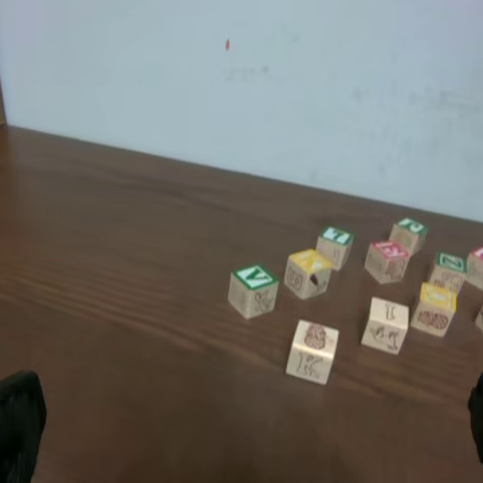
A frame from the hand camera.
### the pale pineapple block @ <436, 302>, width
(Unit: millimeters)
My estimate is 29 mm.

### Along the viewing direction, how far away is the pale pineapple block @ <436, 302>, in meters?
0.367 m or so.

